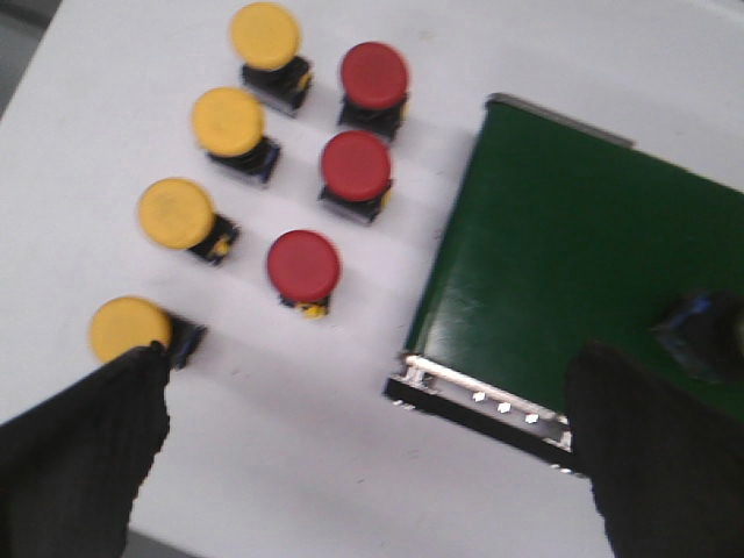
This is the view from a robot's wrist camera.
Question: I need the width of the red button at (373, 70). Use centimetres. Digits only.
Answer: 3.6

